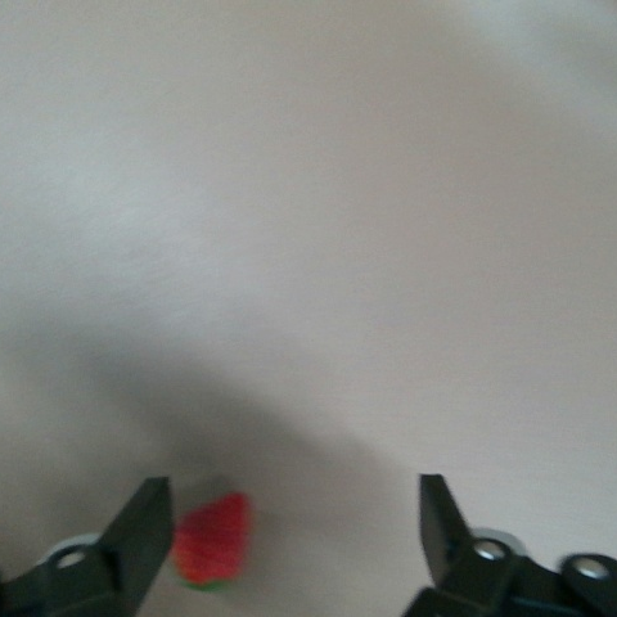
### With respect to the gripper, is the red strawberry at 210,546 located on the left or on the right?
left

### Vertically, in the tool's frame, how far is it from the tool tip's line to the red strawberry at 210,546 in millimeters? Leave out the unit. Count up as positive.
-41

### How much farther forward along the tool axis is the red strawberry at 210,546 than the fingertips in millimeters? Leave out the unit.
35

